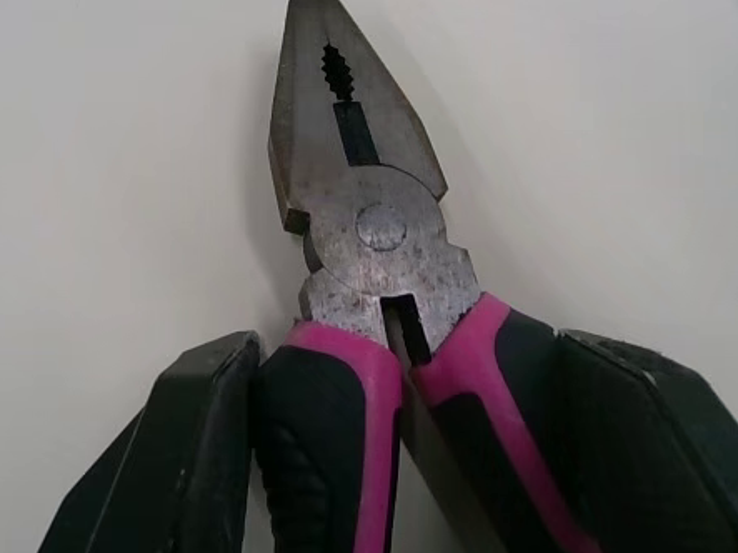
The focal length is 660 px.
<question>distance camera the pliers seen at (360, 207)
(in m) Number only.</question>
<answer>0.093</answer>
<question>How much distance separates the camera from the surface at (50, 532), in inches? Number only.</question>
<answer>2.3</answer>
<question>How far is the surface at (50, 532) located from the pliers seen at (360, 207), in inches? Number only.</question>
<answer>2.2</answer>
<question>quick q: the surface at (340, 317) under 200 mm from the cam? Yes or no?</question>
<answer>yes</answer>
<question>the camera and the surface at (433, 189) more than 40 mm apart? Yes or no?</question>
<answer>yes</answer>
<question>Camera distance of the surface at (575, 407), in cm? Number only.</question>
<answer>8.2</answer>
